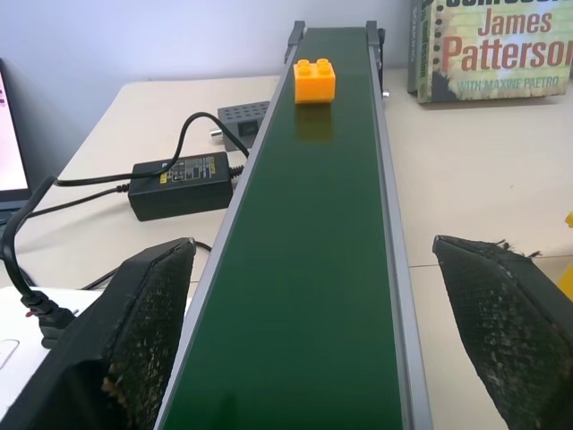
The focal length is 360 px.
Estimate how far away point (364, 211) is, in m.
0.204
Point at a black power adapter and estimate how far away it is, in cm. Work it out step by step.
Location: (195, 185)
Endpoints: (128, 194), (231, 178)
Size in pixels = √((231 − 128)² + (194 − 178)²) = 104 px
Real size ≈ 8.9 cm
Distance = focal length × real size ÷ size in pixels = 360 × 8.9 ÷ 104 = 30.8 cm
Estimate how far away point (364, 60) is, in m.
0.391
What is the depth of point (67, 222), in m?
0.322
